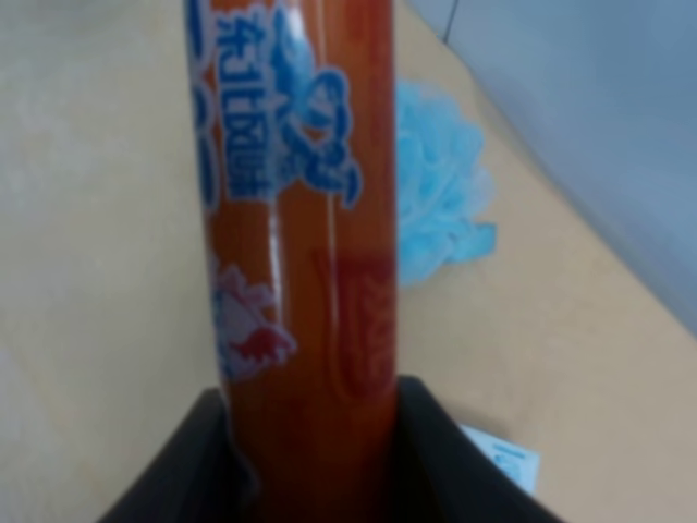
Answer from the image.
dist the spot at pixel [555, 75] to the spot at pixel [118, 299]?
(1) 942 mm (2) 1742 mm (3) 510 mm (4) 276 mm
(4)
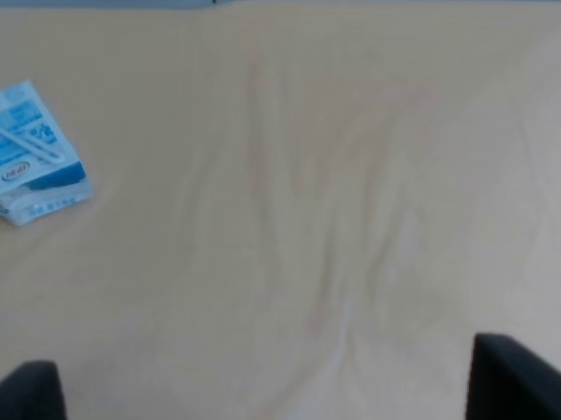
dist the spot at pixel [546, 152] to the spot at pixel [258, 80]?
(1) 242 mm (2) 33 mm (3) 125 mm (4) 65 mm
(1)
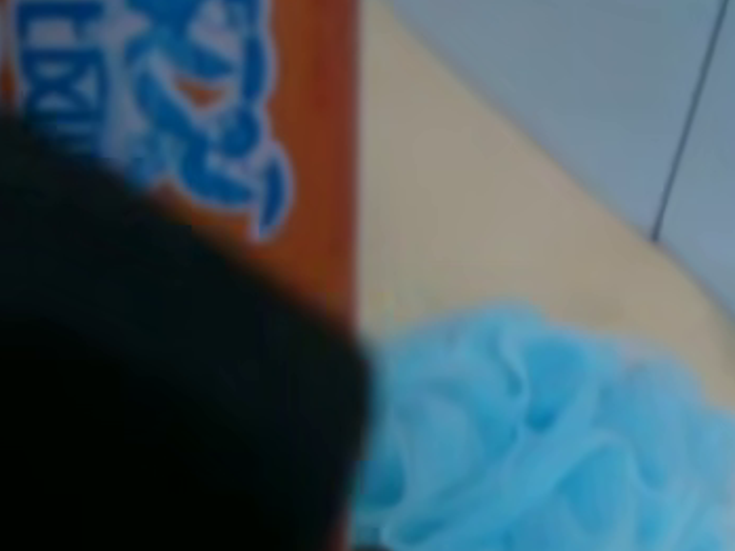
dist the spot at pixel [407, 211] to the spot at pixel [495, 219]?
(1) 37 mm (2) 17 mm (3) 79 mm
(1)
